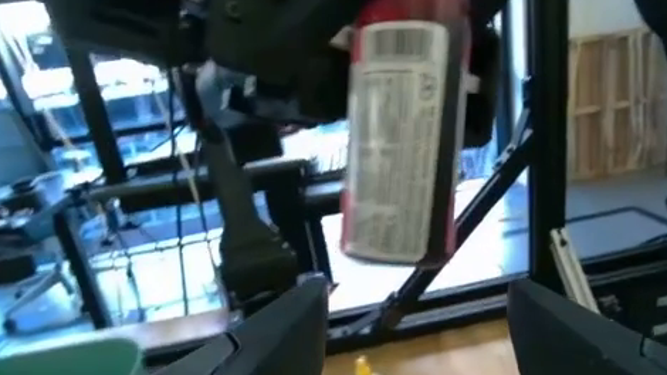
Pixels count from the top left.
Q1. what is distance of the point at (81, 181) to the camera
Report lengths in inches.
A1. 83.3

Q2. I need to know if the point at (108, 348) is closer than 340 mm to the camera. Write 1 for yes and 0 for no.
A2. 0

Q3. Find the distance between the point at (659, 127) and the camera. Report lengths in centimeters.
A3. 321.2

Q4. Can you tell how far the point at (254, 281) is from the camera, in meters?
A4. 0.512

